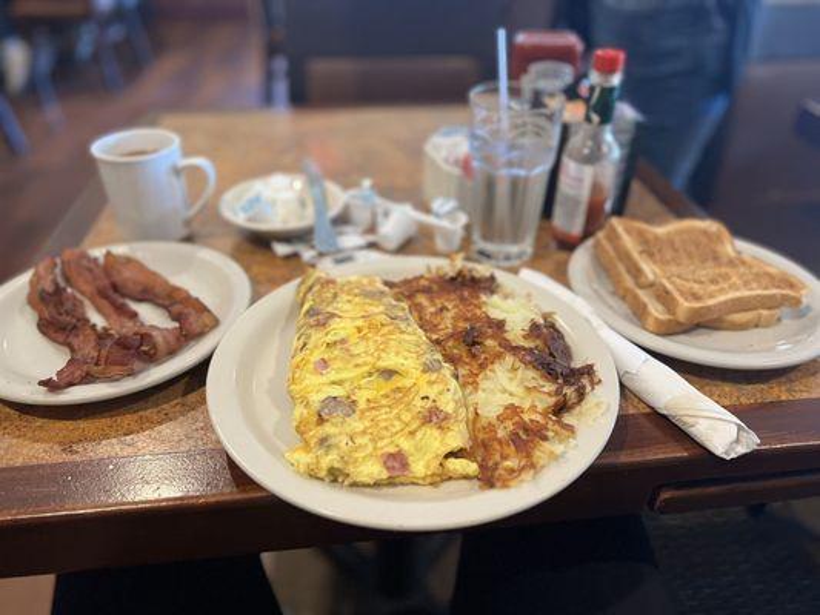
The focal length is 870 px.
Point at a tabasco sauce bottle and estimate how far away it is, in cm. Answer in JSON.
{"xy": [590, 157], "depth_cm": 72.2}
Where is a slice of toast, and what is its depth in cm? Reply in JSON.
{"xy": [699, 269], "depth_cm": 69.8}
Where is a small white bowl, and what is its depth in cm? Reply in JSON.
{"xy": [273, 226], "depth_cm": 75.2}
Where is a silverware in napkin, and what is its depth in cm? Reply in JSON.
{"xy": [660, 383], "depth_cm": 57.7}
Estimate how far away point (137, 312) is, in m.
0.67
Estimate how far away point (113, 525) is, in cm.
52.8
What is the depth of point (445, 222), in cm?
75.1
